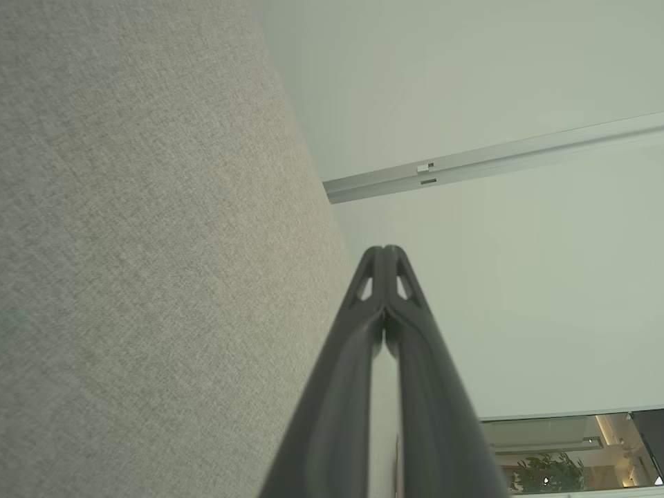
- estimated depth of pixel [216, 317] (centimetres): 22.3
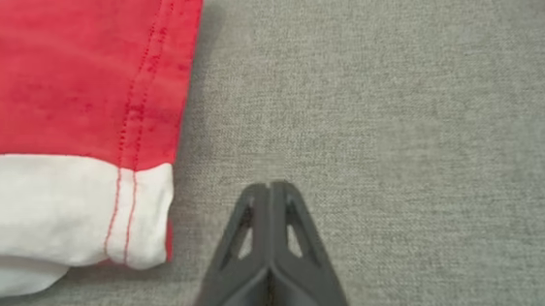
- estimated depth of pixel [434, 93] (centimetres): 18.1
